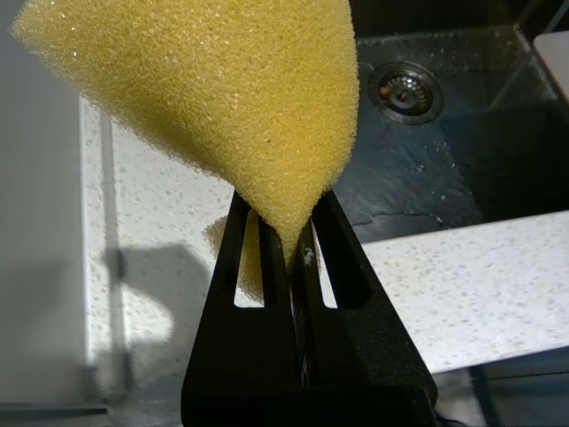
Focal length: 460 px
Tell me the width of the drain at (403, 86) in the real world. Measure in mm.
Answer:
118
